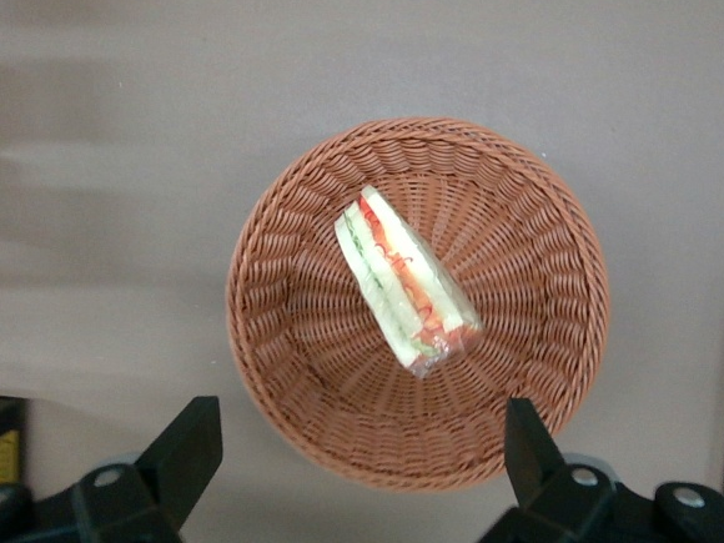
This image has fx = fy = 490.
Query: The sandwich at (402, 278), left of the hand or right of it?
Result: The lateral correction needed for the sandwich at (402, 278) is to the right.
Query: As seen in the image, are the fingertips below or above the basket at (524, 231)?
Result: In the image, the fingertips are below the basket at (524, 231).
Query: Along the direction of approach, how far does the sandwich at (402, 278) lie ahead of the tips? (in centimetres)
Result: The axial distance from the jaws to the sandwich at (402, 278) is 15.7cm.
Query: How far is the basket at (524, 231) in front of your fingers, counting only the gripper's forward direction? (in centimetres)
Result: Counting only the direction the gripper points, the basket at (524, 231) is ahead of the jaw tips by 24.8cm.
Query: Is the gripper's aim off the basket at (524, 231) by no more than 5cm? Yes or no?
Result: No
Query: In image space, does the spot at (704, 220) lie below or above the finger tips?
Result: The spot at (704, 220) appears above the finger tips in the picture.
